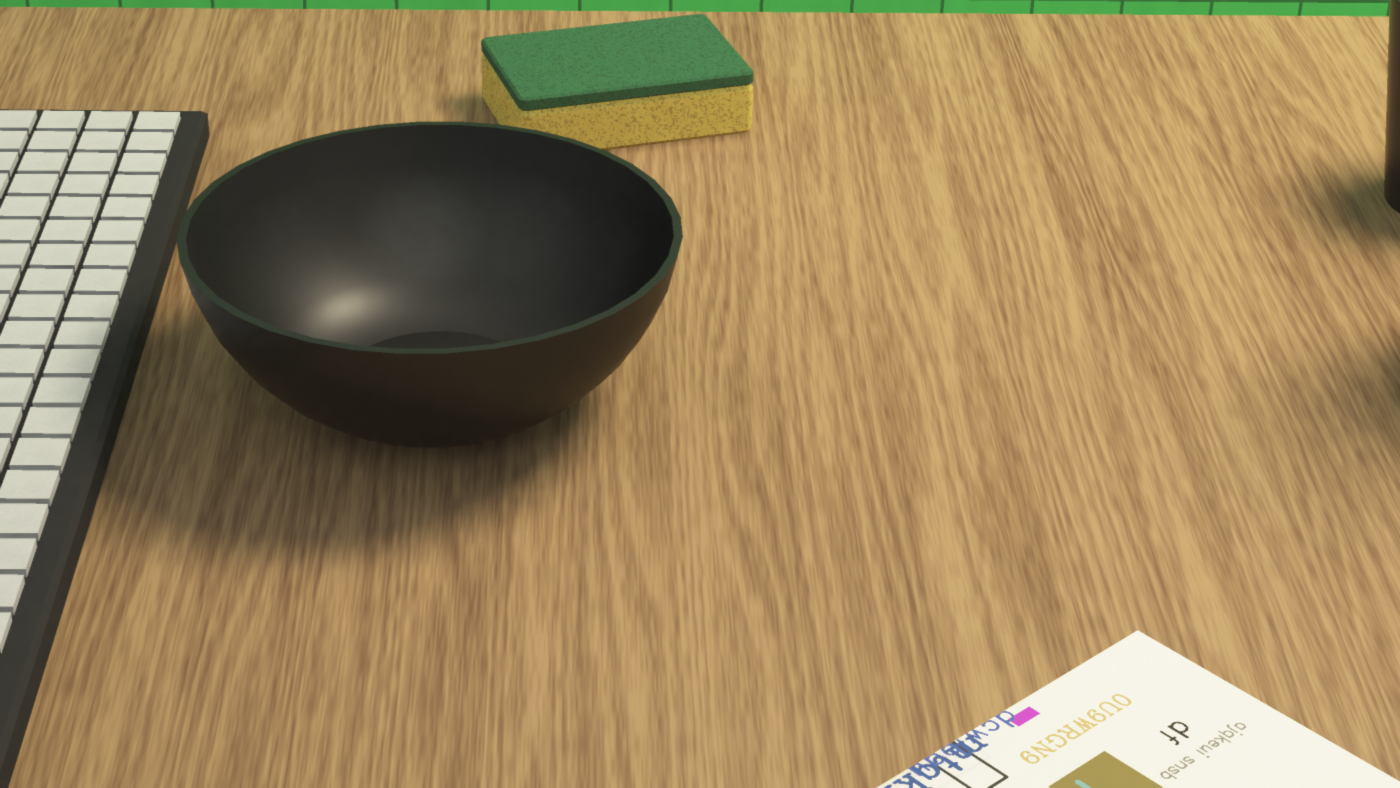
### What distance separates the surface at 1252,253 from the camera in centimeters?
100 cm.

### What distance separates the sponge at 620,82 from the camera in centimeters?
106 cm.

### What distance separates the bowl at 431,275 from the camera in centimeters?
94 cm.

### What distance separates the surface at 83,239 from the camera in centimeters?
95 cm.

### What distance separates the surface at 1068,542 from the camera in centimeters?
83 cm.

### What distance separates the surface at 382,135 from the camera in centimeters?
94 cm.

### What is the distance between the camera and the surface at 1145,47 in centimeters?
117 cm.

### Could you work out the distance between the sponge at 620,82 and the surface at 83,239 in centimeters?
23 cm.

